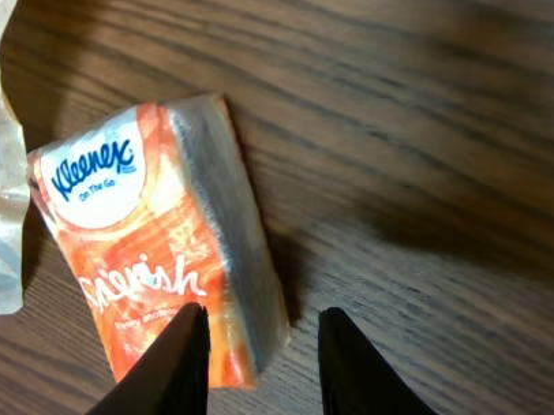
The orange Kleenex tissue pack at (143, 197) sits 4 inches from the camera.
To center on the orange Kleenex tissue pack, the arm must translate left.
